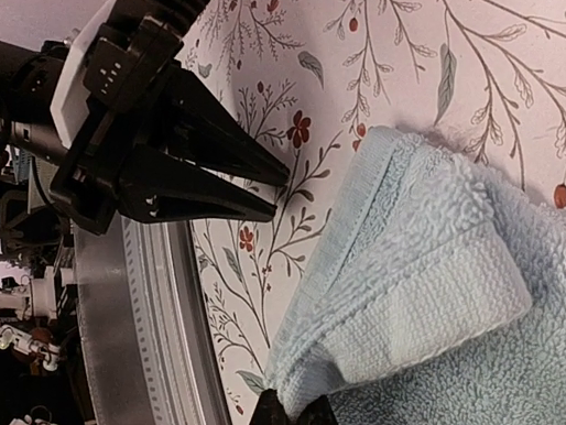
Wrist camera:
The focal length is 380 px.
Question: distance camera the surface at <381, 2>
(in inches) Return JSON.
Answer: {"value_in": 6.3}

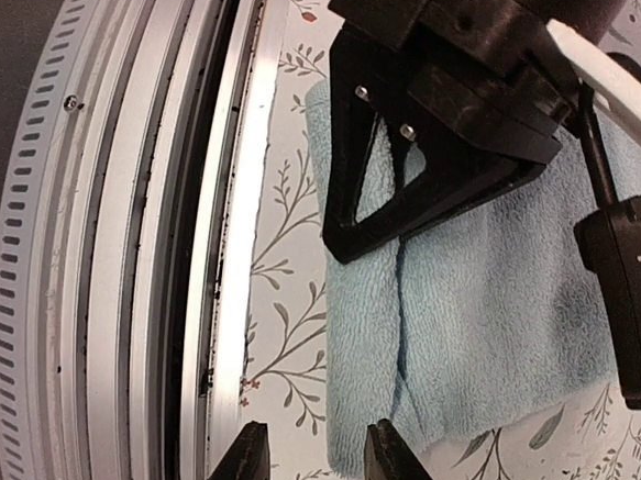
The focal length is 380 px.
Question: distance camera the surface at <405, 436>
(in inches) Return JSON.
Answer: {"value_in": 5.4}

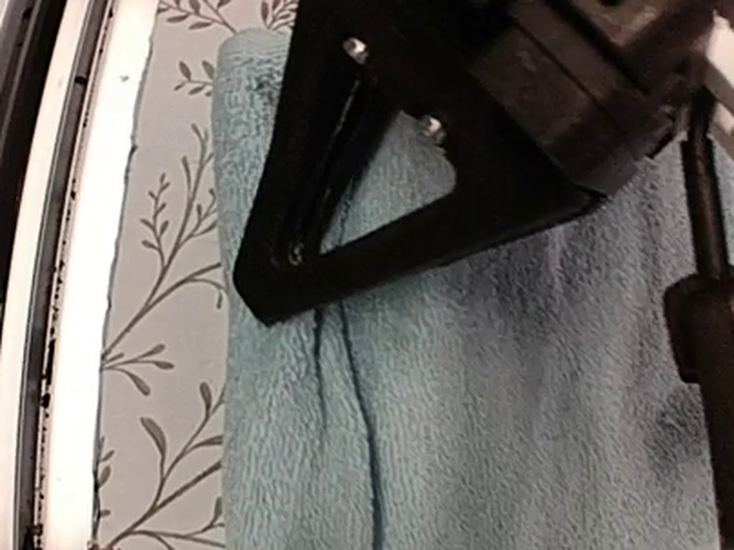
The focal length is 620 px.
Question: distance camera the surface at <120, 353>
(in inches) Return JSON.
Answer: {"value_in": 6.0}

